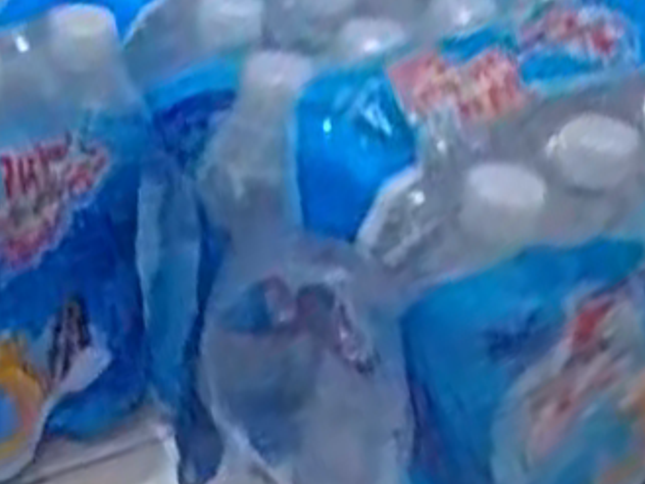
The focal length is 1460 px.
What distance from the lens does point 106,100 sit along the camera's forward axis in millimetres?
682

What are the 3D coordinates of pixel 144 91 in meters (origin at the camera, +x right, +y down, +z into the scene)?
(-0.085, -0.072, 0.694)

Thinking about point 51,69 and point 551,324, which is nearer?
point 551,324

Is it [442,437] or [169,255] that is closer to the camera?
[442,437]

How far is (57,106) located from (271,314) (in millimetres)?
136

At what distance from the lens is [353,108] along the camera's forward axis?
2.030 feet

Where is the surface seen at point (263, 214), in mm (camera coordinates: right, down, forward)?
(-26, -12, 649)

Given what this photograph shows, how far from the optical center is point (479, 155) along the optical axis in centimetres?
57.8

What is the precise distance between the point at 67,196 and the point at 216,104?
0.291 ft

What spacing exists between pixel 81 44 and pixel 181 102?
5.8cm

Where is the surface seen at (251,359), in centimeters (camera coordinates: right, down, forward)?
(-3.3, 5.5, 68.0)

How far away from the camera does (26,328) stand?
2.200 ft

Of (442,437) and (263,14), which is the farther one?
(263,14)

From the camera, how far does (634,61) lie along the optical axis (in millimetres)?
673

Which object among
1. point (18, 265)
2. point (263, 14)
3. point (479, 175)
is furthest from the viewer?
point (263, 14)

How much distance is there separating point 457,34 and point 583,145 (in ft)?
0.33

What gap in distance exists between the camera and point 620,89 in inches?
25.54

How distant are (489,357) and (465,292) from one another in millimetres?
27

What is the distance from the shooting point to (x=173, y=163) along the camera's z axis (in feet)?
2.25

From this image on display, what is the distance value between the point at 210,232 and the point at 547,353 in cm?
17.1

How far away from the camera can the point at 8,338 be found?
2.181ft

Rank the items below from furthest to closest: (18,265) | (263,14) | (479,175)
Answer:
(263,14) > (18,265) > (479,175)

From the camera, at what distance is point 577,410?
63.8 centimetres
